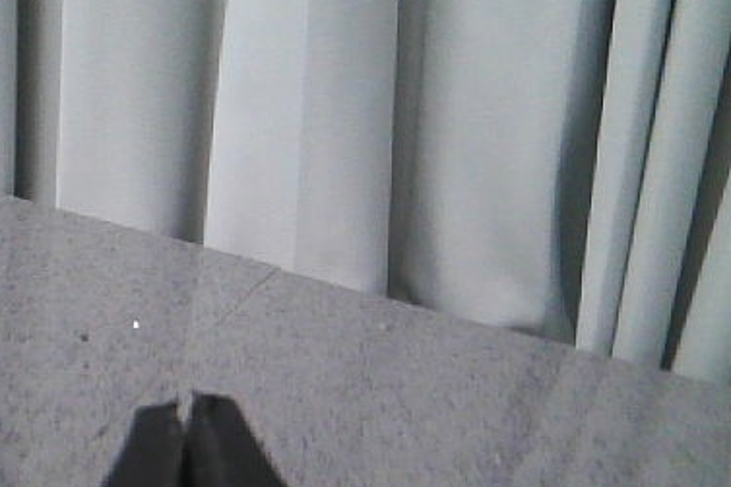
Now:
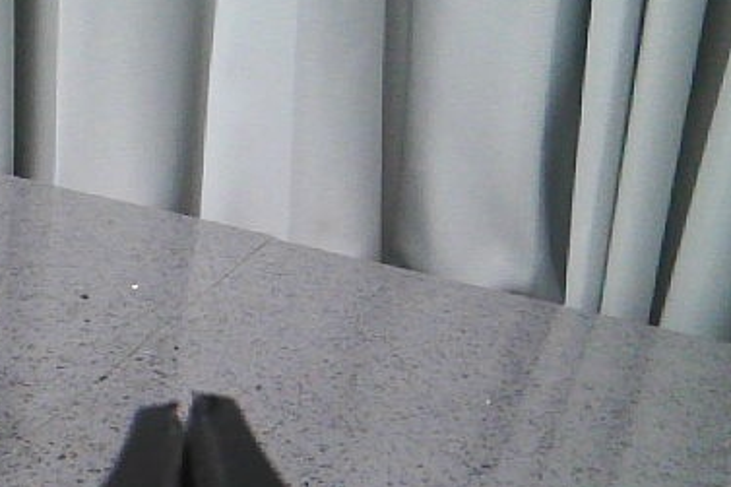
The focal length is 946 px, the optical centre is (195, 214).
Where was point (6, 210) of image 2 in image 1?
[6, 237]
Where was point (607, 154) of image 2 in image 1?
[623, 191]
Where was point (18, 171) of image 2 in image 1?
[19, 190]
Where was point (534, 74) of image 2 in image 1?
[549, 107]
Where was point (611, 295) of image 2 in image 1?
[624, 335]
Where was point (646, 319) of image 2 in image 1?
[659, 362]
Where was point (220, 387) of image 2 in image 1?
hidden
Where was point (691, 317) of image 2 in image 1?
[704, 358]
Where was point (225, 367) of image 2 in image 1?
hidden
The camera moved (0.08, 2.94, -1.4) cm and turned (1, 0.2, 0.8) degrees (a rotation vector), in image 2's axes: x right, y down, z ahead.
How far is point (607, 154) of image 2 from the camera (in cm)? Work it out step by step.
In image 1: (623, 191)
Lens distortion: small
Without the rotation = (623, 191) rotated by (-1, -0.2, -0.8) degrees = (619, 202)
Shift in y = 202 − 154 = 48 px
Pixels from centre = 202 − 214 = -12 px
Depth = (focal length × move down − pixels from centre × move ahead) / shift = (946 × 2.94 − (-12) × (-1.4)) / 48 = (2781.24 − 16.8) / 48 = 2764.44 / 48 = 57.6 cm
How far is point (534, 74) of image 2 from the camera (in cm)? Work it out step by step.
In image 1: (549, 107)
Lens distortion: small
Without the rotation = (549, 107) rotated by (-1, -0.2, -0.8) degrees = (543, 119)
Shift in y = 119 − 74 = 45 px
Pixels from centre = 119 − 214 = -95 px
Depth = (focal length × move down − pixels from centre × move ahead) / shift = (946 × 2.94 − (-95) × (-1.4)) / 45 = (2781.24 − 133) / 45 = 2648.24 / 45 = 58.8 cm
